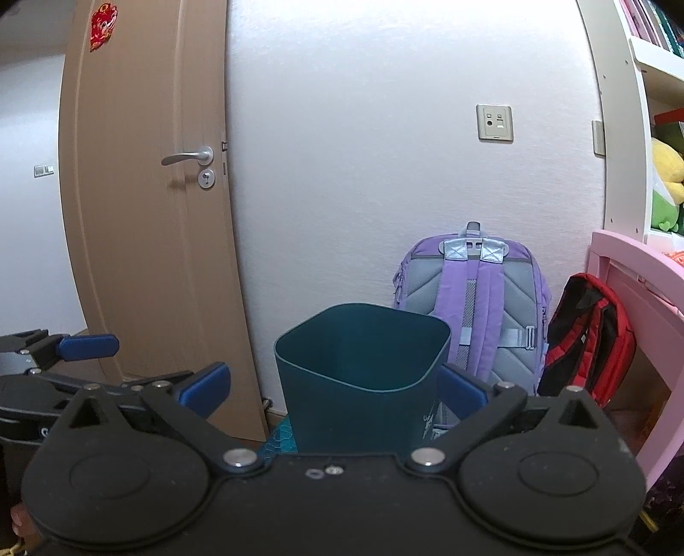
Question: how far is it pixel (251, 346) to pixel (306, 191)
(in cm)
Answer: The distance is about 55.4 centimetres.

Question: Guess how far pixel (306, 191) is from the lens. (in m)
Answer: I'd say 0.802 metres.

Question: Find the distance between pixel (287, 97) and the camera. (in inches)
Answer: Depth: 28.6 inches.

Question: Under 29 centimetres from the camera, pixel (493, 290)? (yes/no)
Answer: No

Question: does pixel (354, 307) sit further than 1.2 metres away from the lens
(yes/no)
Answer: No

